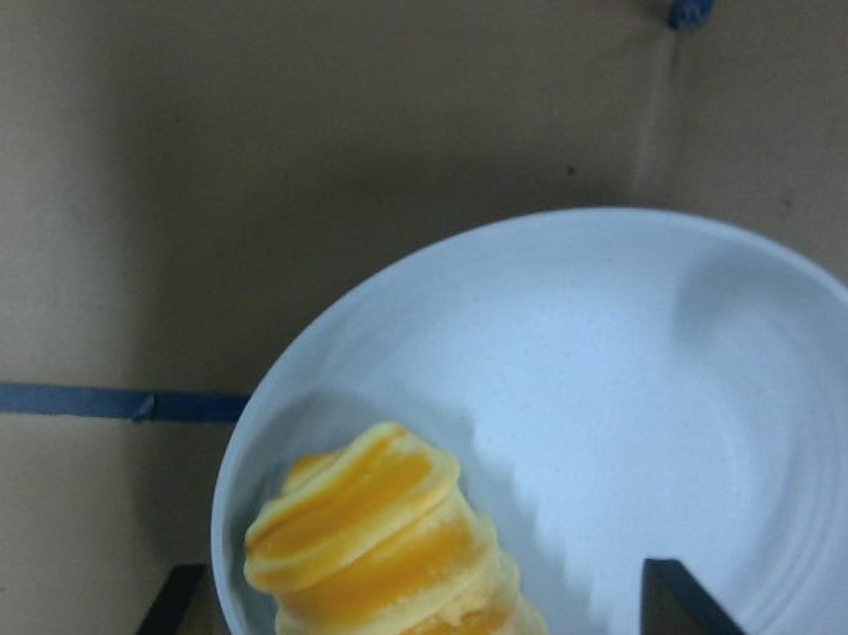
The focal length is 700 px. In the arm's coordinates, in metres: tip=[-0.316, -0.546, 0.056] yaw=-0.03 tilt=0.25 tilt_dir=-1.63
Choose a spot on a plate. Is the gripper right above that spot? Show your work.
Plate: at (629, 372)
Where the gripper would land: (414, 524)
Error right in the image: about 0.064 m
Error up in the image: about 0.025 m
Image right, in the arm's axes = (cos(yaw), sin(yaw)) = (cos(-0.03), sin(-0.03)) = (1.000, -0.030)
Image up, in the arm's axes = (-sin(yaw), cos(yaw)) = (0.030, 1.000)
Move = error right * image right + error up * image up = 0.064 * (1.000, -0.030) + 0.025 * (0.030, 1.000) = (0.065, 0.023) m
Goal = tip + move = (-0.316, -0.546) + (0.065, 0.023) = (-0.251, -0.523) m
Length of the move = sqrt(0.065^2 + 0.023^2) = 0.069 m
Lined up (within 0.02 m)? 0.069 >= 0.02, so no
